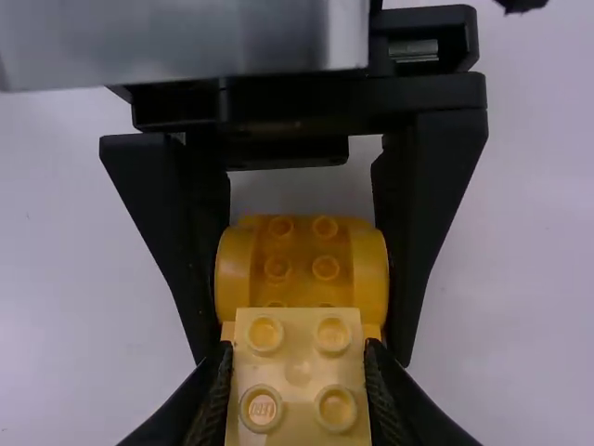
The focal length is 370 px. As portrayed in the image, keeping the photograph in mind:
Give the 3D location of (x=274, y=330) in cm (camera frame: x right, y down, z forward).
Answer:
(-0.6, 2.7, 9.5)

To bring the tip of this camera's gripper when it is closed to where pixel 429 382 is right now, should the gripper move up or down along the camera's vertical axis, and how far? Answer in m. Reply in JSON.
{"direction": "down", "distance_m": 0.019}

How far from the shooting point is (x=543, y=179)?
6.64 inches

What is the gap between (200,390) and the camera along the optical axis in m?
0.067

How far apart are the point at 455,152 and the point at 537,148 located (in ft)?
0.402

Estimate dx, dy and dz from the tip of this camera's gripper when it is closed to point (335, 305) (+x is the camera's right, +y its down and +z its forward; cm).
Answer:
(1.1, -1.1, 1.6)

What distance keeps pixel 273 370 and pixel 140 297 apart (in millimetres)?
80

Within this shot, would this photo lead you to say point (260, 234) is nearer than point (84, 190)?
Yes

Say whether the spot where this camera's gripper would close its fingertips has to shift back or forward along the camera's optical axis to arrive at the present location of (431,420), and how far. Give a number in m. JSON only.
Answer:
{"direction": "back", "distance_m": 0.038}

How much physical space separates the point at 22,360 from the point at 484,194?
20.1cm

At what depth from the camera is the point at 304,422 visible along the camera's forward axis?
0.083 m

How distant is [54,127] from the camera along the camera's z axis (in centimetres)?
20.1

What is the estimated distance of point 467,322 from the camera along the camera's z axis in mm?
135

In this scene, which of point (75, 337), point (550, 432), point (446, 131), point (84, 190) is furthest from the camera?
point (84, 190)

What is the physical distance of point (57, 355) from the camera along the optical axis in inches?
5.29

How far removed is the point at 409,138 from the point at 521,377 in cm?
9.5

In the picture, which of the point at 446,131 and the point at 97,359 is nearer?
the point at 446,131

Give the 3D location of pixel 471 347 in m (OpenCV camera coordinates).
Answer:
(0.063, 0.043, 0.130)

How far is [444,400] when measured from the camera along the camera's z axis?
12.2 centimetres

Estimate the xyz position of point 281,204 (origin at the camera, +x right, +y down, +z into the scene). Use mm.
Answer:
(-8, -10, 166)

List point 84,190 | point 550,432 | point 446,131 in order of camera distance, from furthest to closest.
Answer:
point 84,190 → point 550,432 → point 446,131

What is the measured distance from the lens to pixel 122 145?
0.090 meters

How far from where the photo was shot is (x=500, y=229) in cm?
15.6

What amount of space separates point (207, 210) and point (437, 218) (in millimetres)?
68

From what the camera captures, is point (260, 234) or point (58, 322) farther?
point (58, 322)

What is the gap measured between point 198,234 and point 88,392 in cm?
7.5

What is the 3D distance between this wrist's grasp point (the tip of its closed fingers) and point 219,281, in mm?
35
